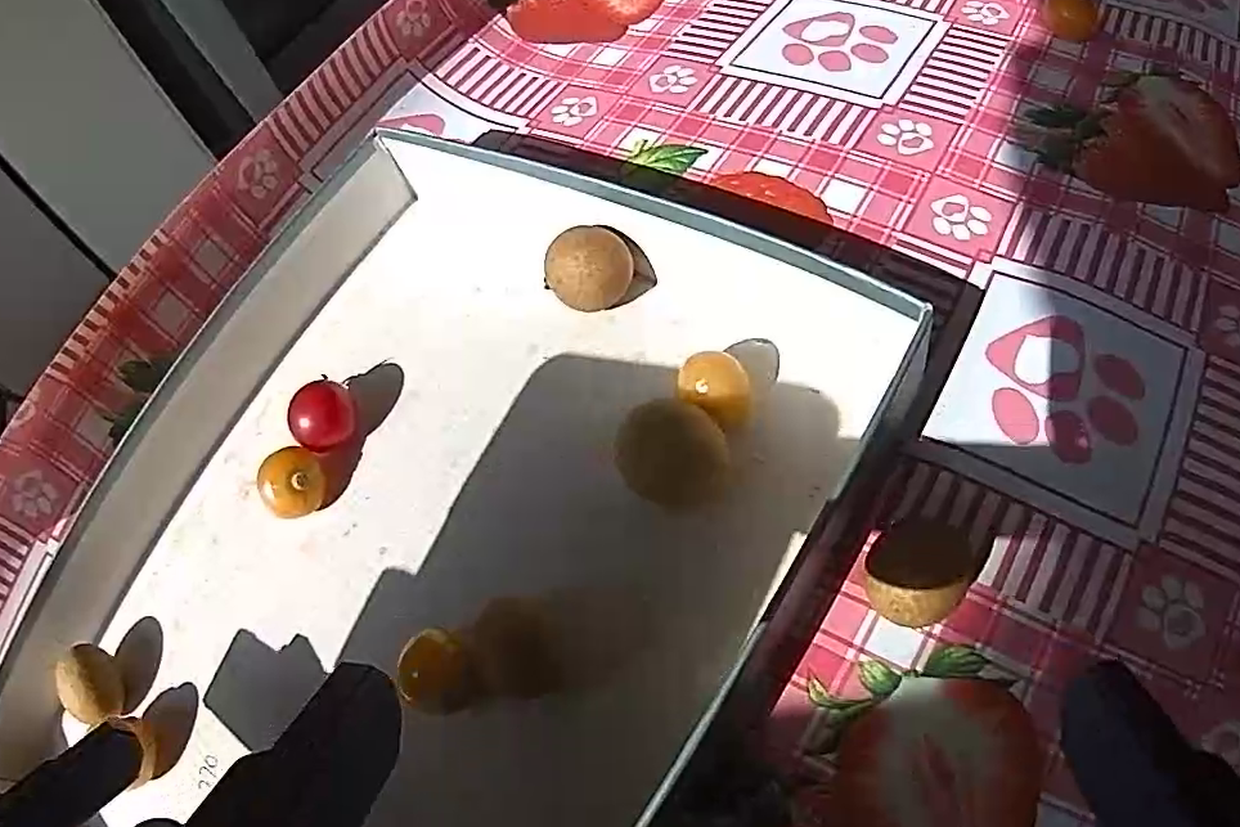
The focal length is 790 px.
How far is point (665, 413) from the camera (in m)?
0.188
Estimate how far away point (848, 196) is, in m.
0.244
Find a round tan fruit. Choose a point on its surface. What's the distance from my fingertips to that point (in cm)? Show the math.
Where the fingertips would meet: pixel (733, 663), depth ~ 12.9 cm
Round tan fruit: pixel (587, 265), depth ~ 21.8 cm
Ahead = object depth - fingertip depth = 21.8 - 12.9 = 8.9 cm
Right of the fingertips ~ -4.1 cm
Down from the fingertips ~ -8.7 cm
Total distance = sqrt(ahead**2 + right**2 + down**2) = sqrt(8.9**2 + (-4.1)**2 + (-8.7)**2) = 13.1 cm
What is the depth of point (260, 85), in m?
1.116
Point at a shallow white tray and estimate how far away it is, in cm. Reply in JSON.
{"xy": [486, 486], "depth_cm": 21.2}
